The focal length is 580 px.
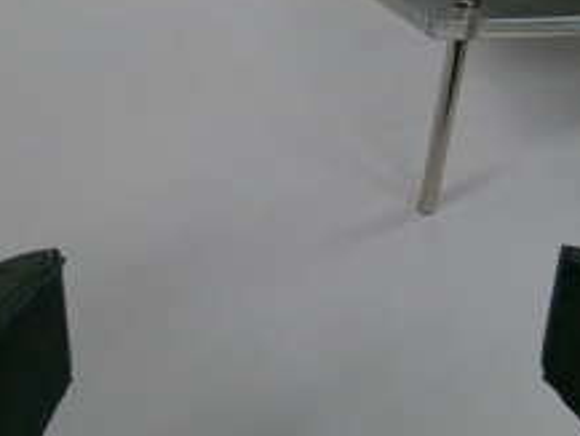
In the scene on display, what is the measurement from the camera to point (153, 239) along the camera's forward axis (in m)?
0.193

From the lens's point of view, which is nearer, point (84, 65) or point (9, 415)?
point (9, 415)

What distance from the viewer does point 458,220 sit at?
0.208 metres

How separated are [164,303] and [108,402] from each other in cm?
3.5

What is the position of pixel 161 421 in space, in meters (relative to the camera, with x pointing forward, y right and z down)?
(0.149, -0.034, 0.054)

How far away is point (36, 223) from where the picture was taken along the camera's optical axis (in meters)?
0.195

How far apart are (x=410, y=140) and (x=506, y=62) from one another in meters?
0.078

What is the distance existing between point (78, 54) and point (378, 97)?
0.139m

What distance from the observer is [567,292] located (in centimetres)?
9.5

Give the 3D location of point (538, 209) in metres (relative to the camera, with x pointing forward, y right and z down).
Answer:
(0.213, 0.087, -0.003)

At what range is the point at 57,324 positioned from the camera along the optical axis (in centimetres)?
8.7

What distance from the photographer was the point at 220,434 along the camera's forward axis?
0.148 m

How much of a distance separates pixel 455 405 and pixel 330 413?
0.112ft

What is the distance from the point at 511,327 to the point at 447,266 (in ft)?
0.091

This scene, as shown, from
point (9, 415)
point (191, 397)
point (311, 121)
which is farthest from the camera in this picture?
point (311, 121)

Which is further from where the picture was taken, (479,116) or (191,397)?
(479,116)

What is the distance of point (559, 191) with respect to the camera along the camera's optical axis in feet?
0.726

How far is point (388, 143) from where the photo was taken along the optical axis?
0.235 m

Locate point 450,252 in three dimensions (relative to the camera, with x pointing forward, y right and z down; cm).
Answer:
(19.7, 5.3, 1.2)

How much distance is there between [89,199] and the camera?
0.668 ft

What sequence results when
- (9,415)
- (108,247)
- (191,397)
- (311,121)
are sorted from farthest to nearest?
(311,121) → (108,247) → (191,397) → (9,415)

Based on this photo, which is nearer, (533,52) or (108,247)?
(108,247)

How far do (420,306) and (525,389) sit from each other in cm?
3.6
